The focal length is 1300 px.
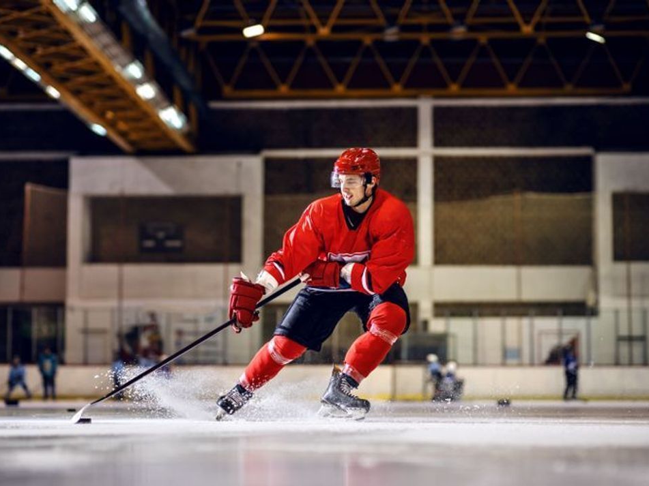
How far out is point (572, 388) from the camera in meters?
27.8

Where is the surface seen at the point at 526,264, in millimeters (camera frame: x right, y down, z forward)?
(4662, 488, 30153)

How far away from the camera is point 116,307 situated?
101 ft

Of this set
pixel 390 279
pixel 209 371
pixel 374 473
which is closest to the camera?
pixel 374 473

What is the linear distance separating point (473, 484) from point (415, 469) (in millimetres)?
566

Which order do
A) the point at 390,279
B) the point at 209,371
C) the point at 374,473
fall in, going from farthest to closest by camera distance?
the point at 209,371 → the point at 390,279 → the point at 374,473

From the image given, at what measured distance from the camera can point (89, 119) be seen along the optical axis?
2714 centimetres

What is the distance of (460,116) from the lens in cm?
3175

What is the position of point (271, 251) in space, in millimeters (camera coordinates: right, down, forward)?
(-1279, 197, 31315)

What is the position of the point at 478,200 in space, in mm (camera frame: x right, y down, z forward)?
(3606, -994, 30672)

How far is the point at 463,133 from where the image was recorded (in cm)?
3176

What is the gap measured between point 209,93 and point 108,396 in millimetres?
24172

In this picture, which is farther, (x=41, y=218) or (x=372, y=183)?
(x=41, y=218)

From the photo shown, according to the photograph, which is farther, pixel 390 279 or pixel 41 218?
pixel 41 218

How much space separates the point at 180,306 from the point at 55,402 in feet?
19.6

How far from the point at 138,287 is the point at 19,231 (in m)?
4.07

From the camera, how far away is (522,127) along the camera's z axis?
31.7 metres

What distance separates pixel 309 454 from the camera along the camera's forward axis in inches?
213

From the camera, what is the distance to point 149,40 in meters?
24.1

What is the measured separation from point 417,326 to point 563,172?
18.1 feet

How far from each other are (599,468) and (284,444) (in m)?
1.75

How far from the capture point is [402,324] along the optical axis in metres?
8.55

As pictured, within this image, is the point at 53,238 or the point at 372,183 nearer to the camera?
the point at 372,183
